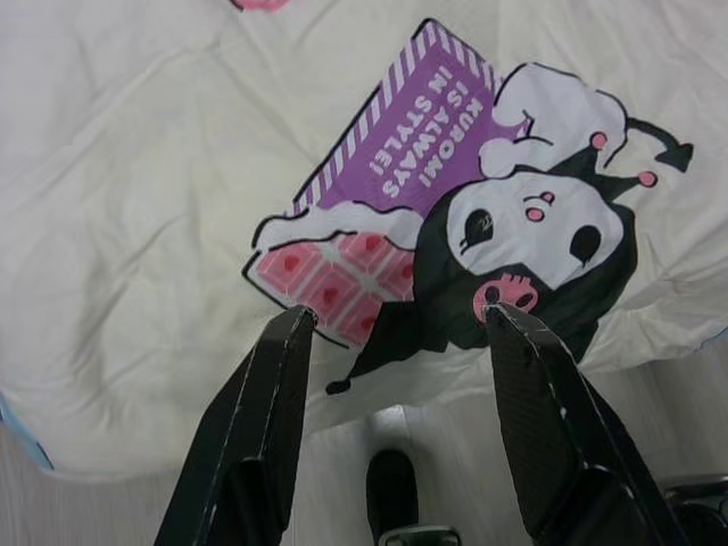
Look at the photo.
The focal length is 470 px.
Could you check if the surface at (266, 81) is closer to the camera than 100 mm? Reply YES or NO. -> NO
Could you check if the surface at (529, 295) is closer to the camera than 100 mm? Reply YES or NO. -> NO
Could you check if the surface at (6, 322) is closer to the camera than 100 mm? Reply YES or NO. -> NO
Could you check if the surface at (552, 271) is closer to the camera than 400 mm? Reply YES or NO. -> YES
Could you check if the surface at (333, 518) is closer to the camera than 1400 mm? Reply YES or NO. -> YES
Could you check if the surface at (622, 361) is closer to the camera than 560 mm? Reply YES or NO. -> YES
